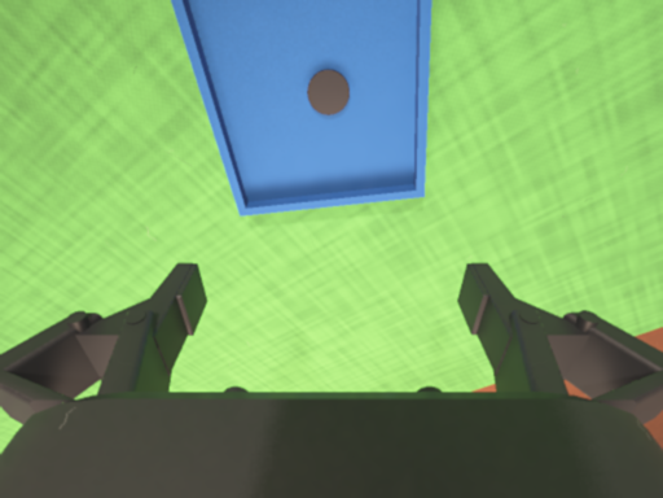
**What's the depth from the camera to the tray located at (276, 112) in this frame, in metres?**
0.170

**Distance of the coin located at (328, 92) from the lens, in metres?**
0.163

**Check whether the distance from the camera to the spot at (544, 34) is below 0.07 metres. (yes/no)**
No.

